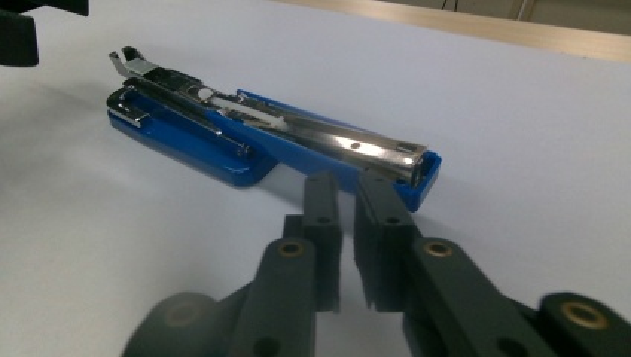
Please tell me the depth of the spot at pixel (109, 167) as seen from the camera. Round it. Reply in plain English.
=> Looking through the camera, the spot at pixel (109, 167) is about 19cm away.
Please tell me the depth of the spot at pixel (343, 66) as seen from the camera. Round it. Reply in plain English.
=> Looking through the camera, the spot at pixel (343, 66) is about 25cm away.
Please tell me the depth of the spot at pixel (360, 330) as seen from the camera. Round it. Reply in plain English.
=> Looking through the camera, the spot at pixel (360, 330) is about 12cm away.
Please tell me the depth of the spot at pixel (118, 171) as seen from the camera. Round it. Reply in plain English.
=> Looking through the camera, the spot at pixel (118, 171) is about 19cm away.
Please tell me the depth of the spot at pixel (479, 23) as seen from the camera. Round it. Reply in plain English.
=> Looking through the camera, the spot at pixel (479, 23) is about 33cm away.
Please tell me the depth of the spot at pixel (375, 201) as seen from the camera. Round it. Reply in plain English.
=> Looking through the camera, the spot at pixel (375, 201) is about 8cm away.
